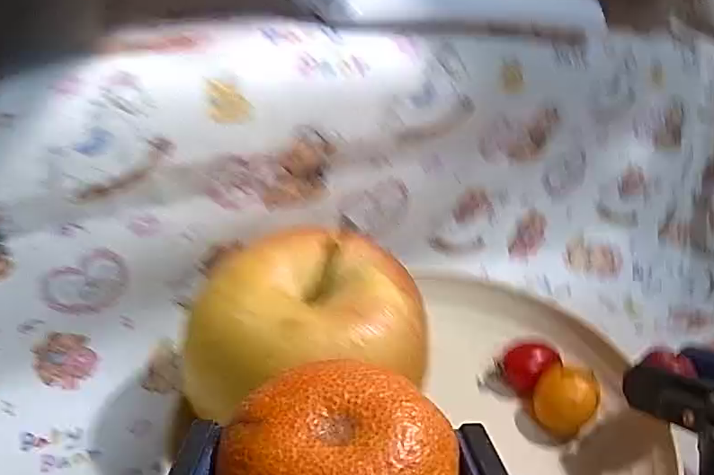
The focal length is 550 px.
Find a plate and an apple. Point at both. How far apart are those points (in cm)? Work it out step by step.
Plate: pixel (622, 468), depth ≈ 19.2 cm
Apple: pixel (302, 294), depth ≈ 18.1 cm
Offset across the image ≈ 14.5 cm
Depth offset = 19.2 − 18.1 = 1.1 cm
Distance = √(offset across the image² + depth offset²) = √(14.5² + 1.1²) = 14.5 cm
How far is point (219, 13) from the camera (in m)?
0.229
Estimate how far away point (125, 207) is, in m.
0.193
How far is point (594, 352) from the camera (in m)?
0.231
